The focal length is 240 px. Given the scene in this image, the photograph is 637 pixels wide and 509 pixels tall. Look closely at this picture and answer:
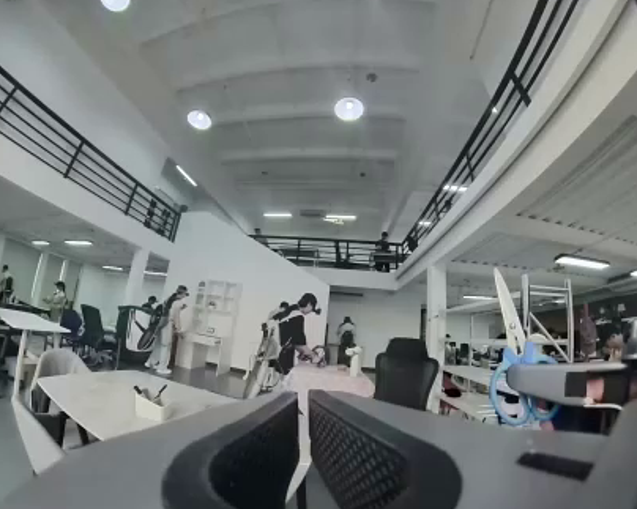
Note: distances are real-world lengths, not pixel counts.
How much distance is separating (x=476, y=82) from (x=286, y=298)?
17.965ft

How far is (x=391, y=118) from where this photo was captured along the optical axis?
15.775 feet

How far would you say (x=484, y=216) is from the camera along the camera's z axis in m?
2.21

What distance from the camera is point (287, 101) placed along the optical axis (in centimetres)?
467.1

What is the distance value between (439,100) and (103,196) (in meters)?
6.70

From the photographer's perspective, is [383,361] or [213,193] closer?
[383,361]

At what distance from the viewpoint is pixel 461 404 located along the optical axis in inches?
97.60

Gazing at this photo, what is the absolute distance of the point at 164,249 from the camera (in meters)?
4.66

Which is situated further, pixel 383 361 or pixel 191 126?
pixel 191 126

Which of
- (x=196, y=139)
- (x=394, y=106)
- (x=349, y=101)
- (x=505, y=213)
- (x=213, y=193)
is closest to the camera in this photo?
(x=505, y=213)

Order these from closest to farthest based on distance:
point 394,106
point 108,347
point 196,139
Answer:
1. point 108,347
2. point 394,106
3. point 196,139

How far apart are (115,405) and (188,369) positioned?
3.67 metres

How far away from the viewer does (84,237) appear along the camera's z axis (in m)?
3.93

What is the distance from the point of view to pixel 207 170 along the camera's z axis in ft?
19.81

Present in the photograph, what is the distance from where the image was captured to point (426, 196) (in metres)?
6.89

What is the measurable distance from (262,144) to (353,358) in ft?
18.80

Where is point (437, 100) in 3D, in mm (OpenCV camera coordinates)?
(2399, -3070, 4092)

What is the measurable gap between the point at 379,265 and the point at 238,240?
3.61 m

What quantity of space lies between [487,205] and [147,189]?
18.578 ft

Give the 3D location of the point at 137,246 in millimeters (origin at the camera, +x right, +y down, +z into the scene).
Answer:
(-3586, -197, 3983)

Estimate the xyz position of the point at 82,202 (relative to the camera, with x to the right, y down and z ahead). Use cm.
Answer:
(-377.2, -91.1, 276.6)

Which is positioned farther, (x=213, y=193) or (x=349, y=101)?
(x=213, y=193)

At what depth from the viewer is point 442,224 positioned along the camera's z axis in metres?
3.07
